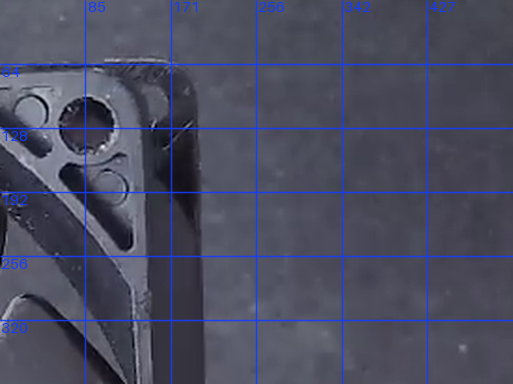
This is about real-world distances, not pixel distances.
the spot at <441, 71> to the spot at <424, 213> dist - 36 millimeters
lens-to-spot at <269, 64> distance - 253 millimeters
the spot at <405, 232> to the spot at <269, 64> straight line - 53 millimeters
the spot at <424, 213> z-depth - 250 millimeters
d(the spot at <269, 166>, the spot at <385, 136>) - 30 millimeters
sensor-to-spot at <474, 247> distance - 248 millimeters
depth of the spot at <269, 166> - 252 millimeters
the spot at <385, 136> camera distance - 251 millimeters
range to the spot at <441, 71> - 251 millimeters
